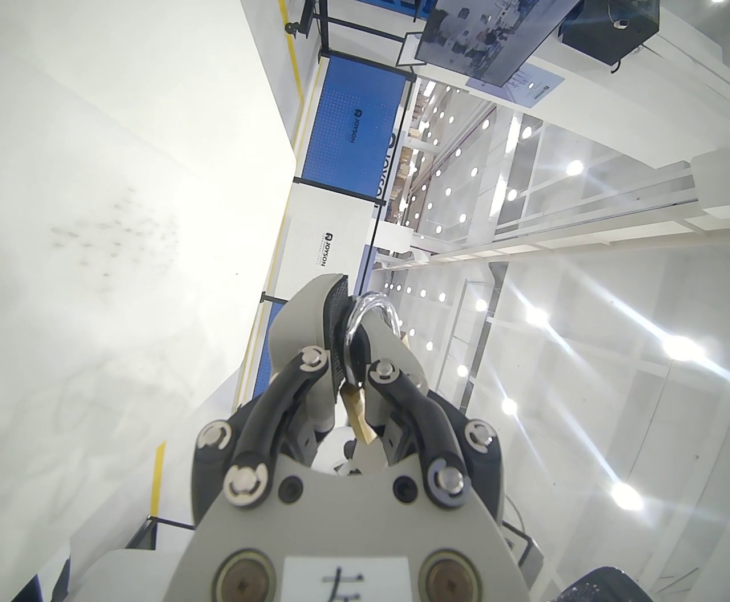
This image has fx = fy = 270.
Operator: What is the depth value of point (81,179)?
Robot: Roughly 0.6 feet.
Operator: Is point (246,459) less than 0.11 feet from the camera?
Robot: No.
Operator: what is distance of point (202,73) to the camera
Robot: Around 0.9 feet.
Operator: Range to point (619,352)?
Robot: Estimated at 18.4 feet.
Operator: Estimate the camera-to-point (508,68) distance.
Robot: Approximately 6.5 feet.
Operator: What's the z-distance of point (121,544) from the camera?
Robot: 5.0 feet, roughly.
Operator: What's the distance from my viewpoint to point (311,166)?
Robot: 10.2 feet, roughly.
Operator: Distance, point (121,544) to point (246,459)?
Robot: My estimate is 8.2 feet.
